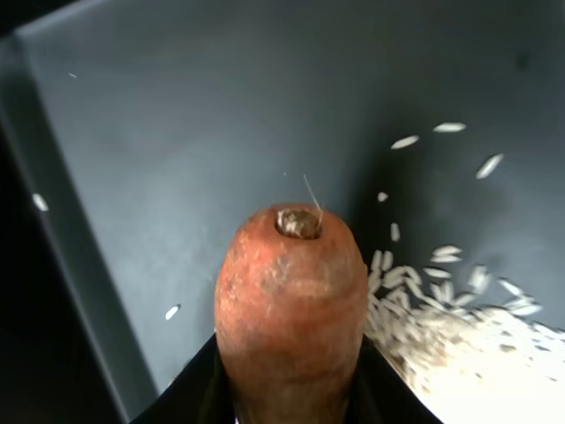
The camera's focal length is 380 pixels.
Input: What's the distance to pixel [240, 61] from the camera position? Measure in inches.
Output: 4.2
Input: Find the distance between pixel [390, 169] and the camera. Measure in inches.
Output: 4.1
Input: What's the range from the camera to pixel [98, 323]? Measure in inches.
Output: 5.5
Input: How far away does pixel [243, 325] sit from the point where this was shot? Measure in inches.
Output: 2.7
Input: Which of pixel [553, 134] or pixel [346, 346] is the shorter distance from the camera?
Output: pixel [346, 346]
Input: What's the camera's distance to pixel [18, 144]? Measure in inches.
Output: 5.1
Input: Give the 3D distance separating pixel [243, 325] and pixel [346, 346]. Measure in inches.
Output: 0.8
